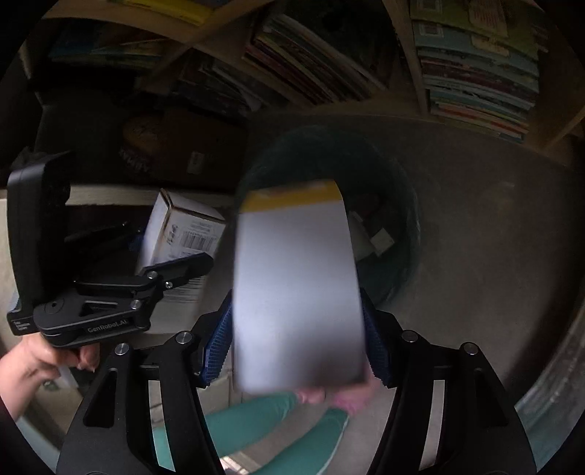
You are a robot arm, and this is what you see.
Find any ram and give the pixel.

I can't see the ram here.

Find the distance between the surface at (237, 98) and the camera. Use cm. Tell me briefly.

Approximately 52.8 cm.

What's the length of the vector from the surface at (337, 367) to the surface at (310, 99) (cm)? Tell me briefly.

Approximately 55.5 cm.

